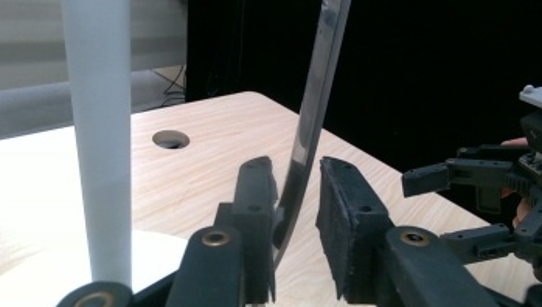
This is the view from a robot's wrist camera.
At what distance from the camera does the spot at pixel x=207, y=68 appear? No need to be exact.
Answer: 143 centimetres.
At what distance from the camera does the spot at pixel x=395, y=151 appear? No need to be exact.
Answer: 105 centimetres.
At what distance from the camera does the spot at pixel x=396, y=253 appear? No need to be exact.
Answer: 7 centimetres.
